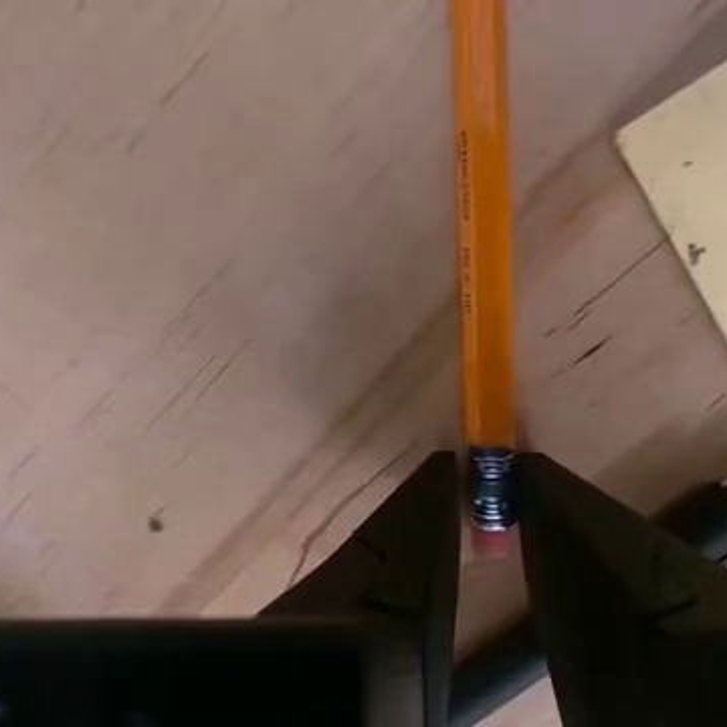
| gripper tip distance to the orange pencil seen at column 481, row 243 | 4 cm |
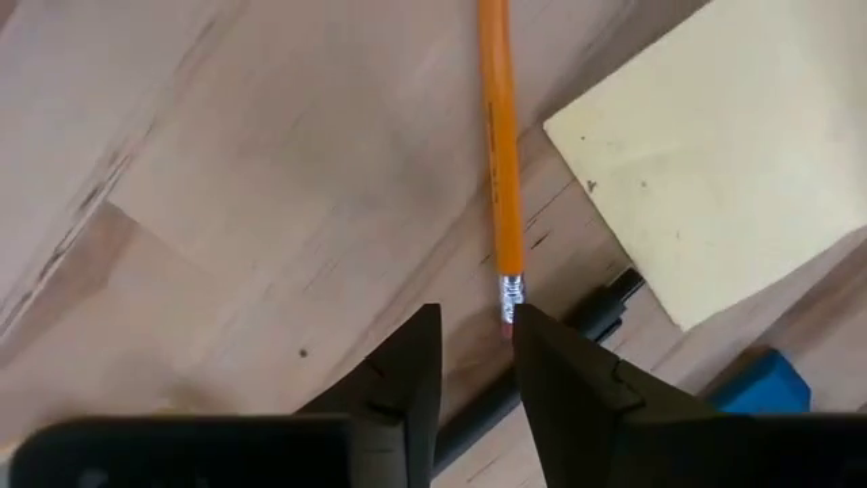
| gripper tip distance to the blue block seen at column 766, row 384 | 10 cm |
